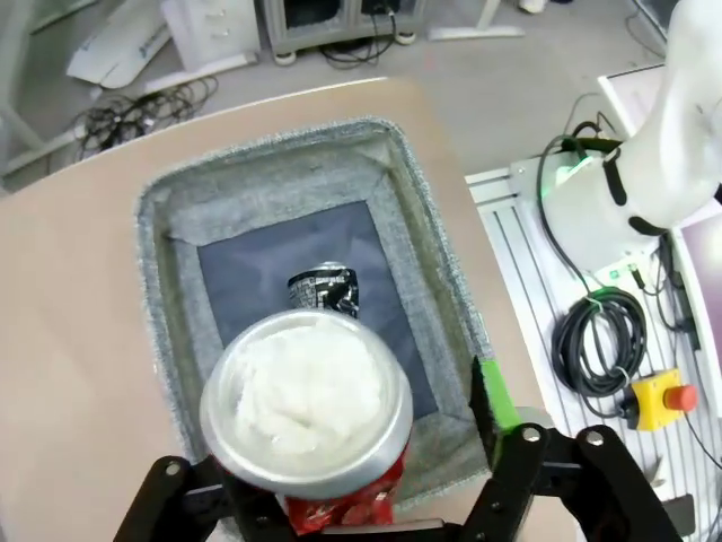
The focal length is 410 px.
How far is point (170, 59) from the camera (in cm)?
135.4
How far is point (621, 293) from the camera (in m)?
0.495
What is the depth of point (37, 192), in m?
0.359
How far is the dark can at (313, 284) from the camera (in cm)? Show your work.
Actual size ≈ 5.3 cm
Edge pixels: (289, 280), (358, 292)
Size in the image = √((358 − 289)² + (292 − 280)²) = 70 px
Depth = focal length × actual size ÷ size in the image = 410 × 5.3 ÷ 70 = 31.0 cm
